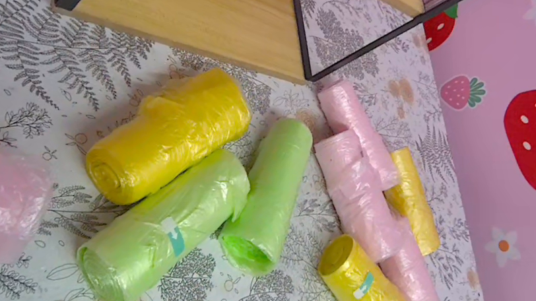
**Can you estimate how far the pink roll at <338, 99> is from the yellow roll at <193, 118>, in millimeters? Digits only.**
215

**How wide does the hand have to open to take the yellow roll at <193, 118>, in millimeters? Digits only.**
61

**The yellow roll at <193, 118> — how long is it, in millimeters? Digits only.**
141

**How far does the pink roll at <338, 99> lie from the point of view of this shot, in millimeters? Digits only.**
534

